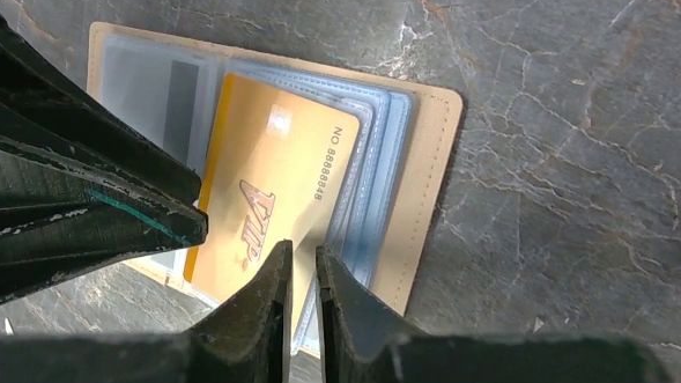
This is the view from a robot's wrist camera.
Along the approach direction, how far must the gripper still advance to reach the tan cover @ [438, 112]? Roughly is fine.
27 mm

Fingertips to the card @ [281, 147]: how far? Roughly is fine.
39 mm

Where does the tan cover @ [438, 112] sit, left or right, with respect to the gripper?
right

